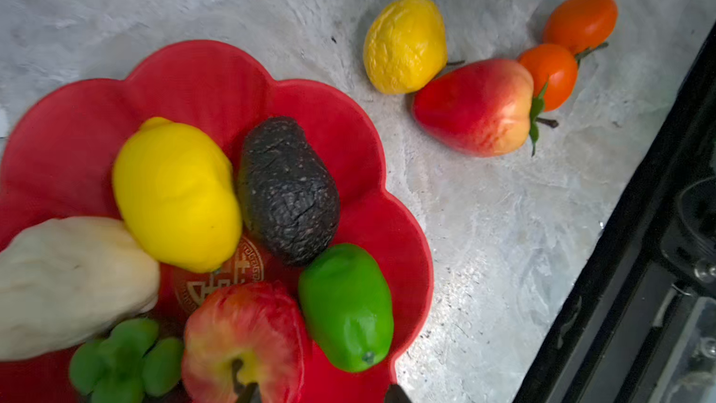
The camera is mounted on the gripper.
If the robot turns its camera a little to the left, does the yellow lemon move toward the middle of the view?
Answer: yes
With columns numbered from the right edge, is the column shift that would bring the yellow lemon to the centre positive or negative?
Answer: negative
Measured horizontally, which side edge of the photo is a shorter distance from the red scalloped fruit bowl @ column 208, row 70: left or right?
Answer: left
